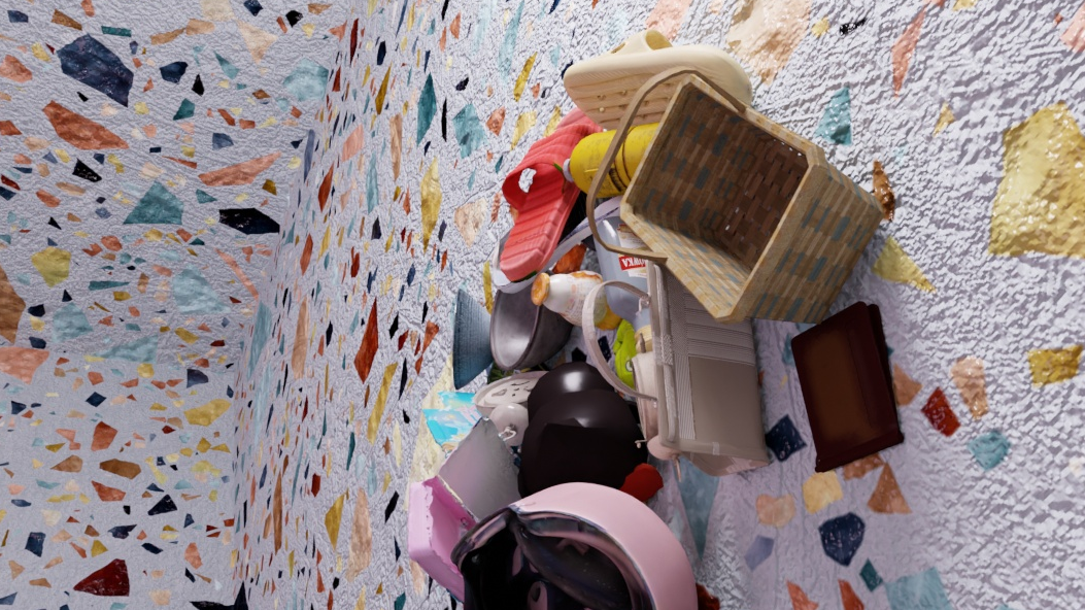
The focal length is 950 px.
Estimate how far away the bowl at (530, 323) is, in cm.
119.5
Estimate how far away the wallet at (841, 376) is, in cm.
74.6
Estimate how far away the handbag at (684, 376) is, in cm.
79.7
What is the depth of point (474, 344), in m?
1.242
